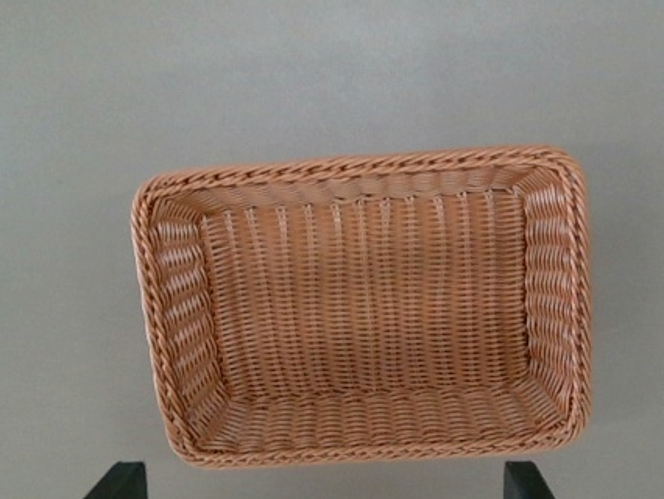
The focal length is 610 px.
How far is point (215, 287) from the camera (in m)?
0.520
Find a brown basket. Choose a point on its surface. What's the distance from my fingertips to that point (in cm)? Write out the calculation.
Where the fingertips would meet: pixel (327, 475), depth: about 16.4 cm
Brown basket: pixel (351, 309), depth: about 52.1 cm
Forward = object depth - fingertip depth = 52.1 - 16.4 = 35.7 cm
Right of the fingertips: about -0.1 cm
Down from the fingertips: about -0.8 cm
Distance = sqrt(forward^2 + right^2 + down^2) = sqrt(35.7^2 + (-0.1)^2 + (-0.8)^2) = 35.7 cm
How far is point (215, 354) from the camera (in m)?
0.529
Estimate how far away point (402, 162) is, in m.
0.441
